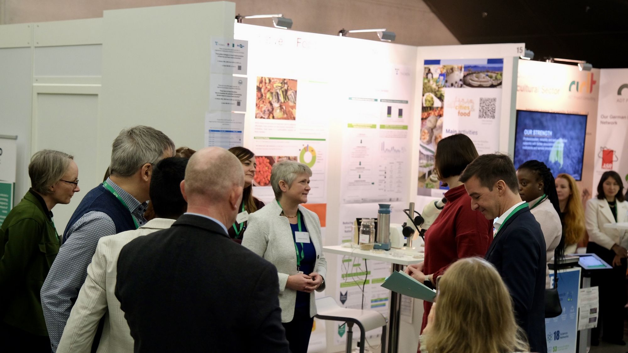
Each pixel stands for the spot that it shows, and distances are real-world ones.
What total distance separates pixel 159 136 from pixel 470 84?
3988 mm

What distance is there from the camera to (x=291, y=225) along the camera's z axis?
135 inches

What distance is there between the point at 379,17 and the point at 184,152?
15.1ft

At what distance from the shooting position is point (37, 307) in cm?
294

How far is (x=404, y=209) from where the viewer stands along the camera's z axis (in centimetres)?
621

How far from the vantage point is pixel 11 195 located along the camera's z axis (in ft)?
15.7

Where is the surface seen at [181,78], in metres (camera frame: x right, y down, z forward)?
(-0.76, -0.56, 3.55)

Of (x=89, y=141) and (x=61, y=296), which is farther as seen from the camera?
(x=89, y=141)

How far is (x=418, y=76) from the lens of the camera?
6102 millimetres

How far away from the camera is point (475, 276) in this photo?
5.29 feet

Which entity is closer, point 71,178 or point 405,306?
point 71,178

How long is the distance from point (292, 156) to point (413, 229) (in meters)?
1.33

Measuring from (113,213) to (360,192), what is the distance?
382 cm

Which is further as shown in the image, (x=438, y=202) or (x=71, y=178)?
(x=438, y=202)

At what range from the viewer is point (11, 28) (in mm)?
4695

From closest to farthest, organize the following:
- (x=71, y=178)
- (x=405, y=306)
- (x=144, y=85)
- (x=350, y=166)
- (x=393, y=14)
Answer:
(x=71, y=178), (x=144, y=85), (x=405, y=306), (x=350, y=166), (x=393, y=14)

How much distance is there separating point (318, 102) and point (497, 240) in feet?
11.0

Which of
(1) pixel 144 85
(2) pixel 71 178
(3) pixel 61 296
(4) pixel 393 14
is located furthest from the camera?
(4) pixel 393 14

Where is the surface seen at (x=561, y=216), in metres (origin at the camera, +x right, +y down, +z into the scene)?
(1.95, 0.32, 4.86)

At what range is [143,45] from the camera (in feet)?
12.2

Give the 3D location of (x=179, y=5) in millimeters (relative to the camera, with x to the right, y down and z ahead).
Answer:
(-760, -964, 3475)

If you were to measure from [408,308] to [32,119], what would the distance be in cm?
309

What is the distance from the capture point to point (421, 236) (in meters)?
4.38
